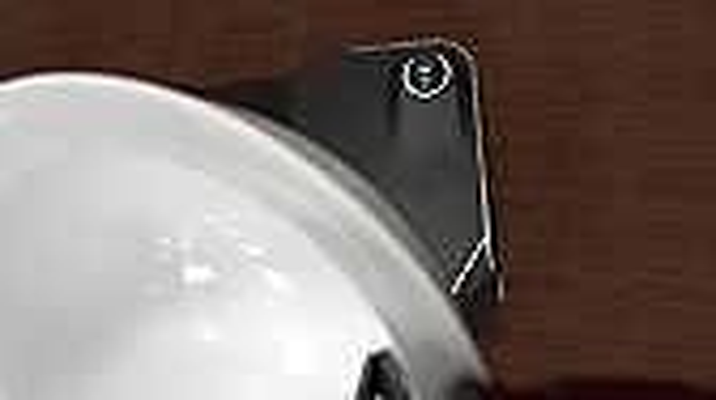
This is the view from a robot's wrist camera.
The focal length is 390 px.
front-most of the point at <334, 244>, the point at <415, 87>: point at <334, 244>
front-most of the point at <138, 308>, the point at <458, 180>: point at <138, 308>
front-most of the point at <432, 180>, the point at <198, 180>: point at <198, 180>
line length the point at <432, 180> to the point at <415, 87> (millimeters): 116
